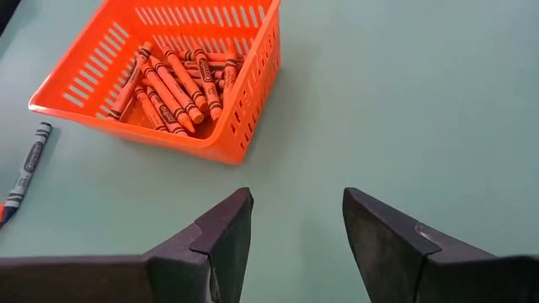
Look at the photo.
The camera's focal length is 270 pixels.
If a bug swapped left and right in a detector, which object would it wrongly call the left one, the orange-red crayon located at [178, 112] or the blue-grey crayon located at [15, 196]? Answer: the orange-red crayon
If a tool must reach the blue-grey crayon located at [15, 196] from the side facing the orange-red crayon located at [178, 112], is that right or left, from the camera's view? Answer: right
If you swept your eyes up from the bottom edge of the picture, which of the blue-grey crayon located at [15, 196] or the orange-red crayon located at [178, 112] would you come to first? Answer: the blue-grey crayon
